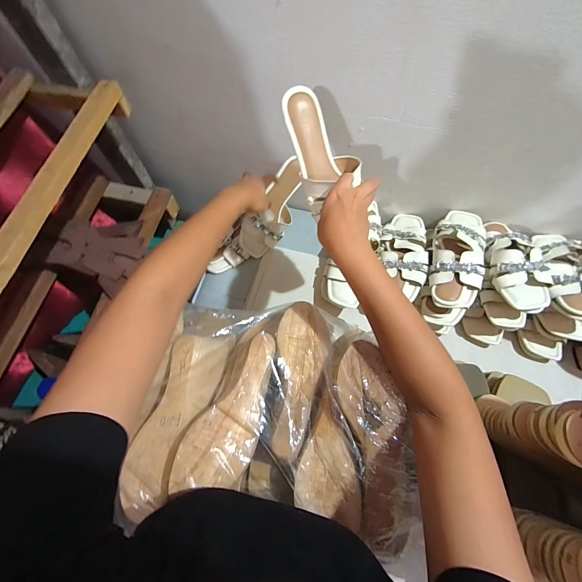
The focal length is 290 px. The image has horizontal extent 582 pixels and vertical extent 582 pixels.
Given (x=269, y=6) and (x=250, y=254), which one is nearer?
(x=269, y=6)

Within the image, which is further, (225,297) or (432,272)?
(225,297)

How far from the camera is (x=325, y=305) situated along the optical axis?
2.114 feet

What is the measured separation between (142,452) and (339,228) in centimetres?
35.5

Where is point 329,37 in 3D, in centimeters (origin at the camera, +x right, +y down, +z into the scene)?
(5.5, -36.2, 40.8)

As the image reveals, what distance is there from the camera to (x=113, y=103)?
486 millimetres

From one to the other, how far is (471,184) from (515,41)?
245 mm

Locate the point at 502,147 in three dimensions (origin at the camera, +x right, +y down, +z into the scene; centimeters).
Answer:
(37.4, -25.4, 50.4)

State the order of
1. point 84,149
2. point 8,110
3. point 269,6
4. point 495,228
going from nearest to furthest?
point 269,6 < point 84,149 < point 8,110 < point 495,228

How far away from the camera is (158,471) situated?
1.067ft

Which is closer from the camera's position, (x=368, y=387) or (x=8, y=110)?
(x=368, y=387)

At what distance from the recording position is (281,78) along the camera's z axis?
0.473 metres

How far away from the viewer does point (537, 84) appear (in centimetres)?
40.3

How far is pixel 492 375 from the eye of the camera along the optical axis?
452 millimetres

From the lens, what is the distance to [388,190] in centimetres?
63.1

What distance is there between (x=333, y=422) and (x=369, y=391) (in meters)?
0.068

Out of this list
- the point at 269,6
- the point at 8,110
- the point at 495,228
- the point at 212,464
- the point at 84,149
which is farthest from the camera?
the point at 495,228

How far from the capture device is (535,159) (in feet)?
1.665

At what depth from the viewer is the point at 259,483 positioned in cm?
38.8

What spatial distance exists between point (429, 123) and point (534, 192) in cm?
26.1

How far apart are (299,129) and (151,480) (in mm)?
494

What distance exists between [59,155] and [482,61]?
620 mm

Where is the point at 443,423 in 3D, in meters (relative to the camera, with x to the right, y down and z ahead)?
(0.147, 0.127, 0.275)
